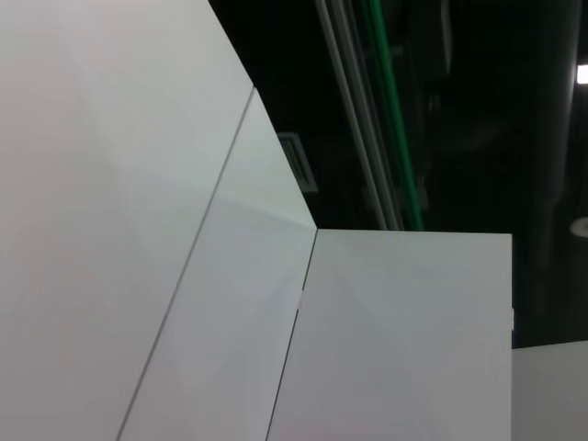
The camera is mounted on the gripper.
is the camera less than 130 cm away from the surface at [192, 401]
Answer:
yep
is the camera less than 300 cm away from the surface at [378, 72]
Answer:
yep
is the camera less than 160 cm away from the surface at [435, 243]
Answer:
yep
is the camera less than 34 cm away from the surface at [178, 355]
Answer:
nope
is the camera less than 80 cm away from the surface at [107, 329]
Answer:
yep
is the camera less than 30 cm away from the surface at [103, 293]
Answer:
nope
